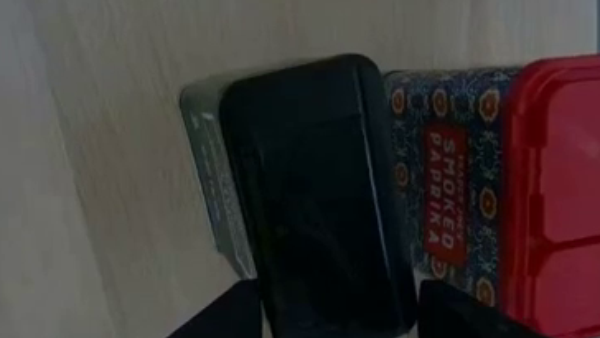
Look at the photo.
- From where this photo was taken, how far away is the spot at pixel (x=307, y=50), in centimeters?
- 17.8 centimeters
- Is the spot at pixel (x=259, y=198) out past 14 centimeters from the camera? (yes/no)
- No
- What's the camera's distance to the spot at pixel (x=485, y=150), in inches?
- 4.9 inches
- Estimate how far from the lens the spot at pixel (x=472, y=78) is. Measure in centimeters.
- 13.2 centimeters
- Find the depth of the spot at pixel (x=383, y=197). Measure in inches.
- 4.0 inches
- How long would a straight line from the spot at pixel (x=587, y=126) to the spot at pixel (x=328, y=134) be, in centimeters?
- 5.7 centimeters
